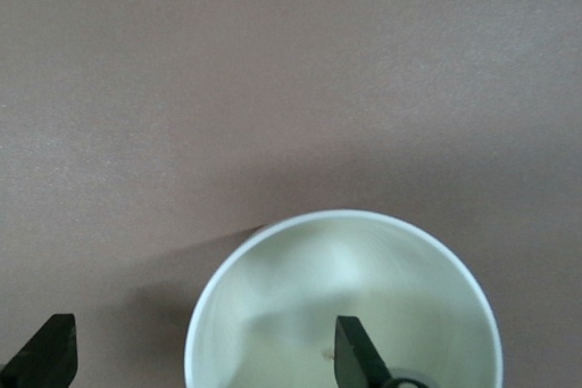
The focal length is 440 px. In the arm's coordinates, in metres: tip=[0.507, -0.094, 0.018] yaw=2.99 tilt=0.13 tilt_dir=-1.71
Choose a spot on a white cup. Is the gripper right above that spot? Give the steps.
White cup: pixel (258, 354)
Where the gripper would land: (205, 341)
Offset right in the image ≈ 0.021 m
Offset up in the image ≈ -0.012 m
Image right, in the arm's axes = (cos(yaw), sin(yaw)) = (cos(2.99), sin(2.99)) = (-0.989, 0.151)
Image up, in the arm's axes = (-sin(yaw), cos(yaw)) = (-0.151, -0.989)
Move = offset right × image right + offset up × image up = 0.021 × (-0.989, 0.151) + (-0.012) × (-0.151, -0.989) = (-0.019, 0.015) m
Target = tip + move = (0.507, -0.094) + (-0.019, 0.015) = (0.488, -0.079) m
Length of the move = √((-0.019)² + 0.015²) = 0.024 m
Lined up (within 0.02 m)? 0.024 ≥ 0.02, so no
